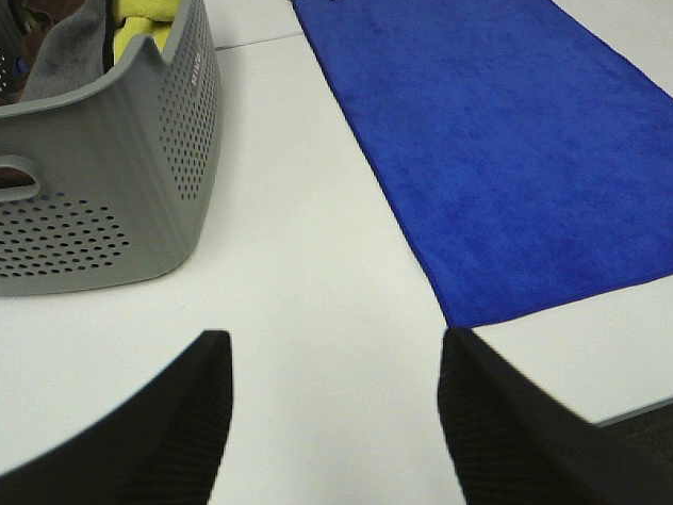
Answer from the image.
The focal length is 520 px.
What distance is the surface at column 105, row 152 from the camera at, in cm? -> 33.1
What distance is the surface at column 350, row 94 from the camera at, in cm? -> 59.3
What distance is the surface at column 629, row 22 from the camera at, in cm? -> 65.6
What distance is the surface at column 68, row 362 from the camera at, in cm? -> 40.3
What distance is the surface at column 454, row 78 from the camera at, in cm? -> 60.2
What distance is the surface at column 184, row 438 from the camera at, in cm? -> 8.8
